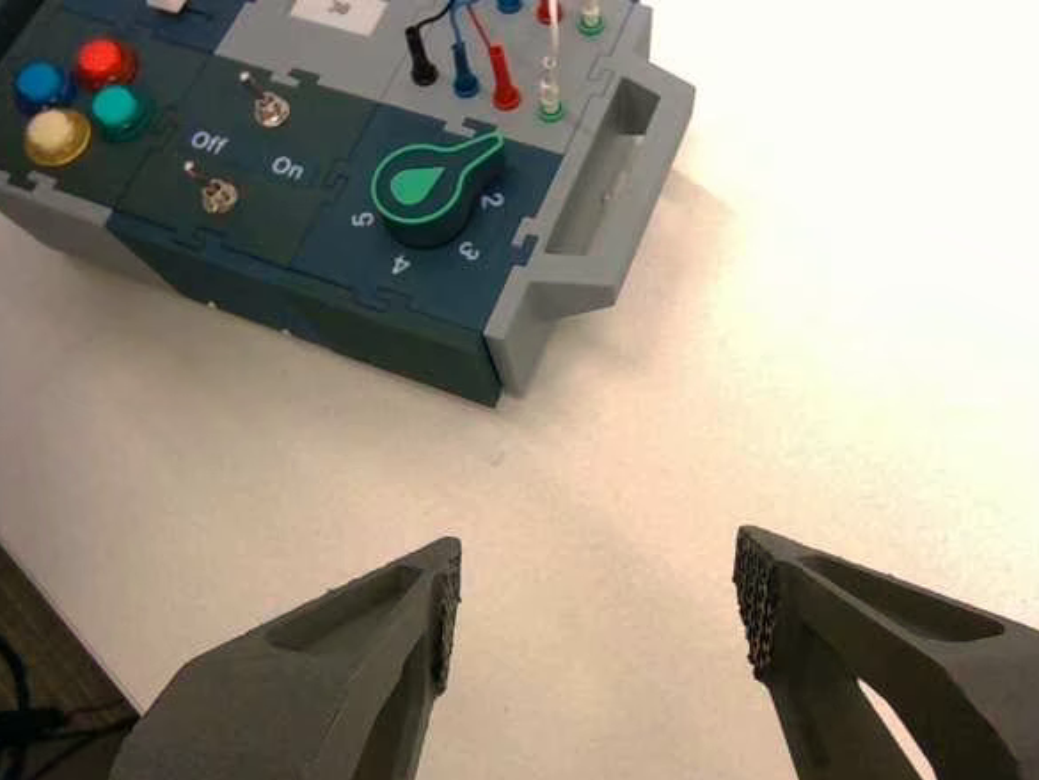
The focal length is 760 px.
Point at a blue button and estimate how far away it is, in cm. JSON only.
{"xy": [41, 87], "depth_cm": 38.7}
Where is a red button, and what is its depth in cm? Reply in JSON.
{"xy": [109, 61], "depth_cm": 38.8}
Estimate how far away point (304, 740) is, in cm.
7.1
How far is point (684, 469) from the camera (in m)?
0.396
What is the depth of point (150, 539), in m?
0.403
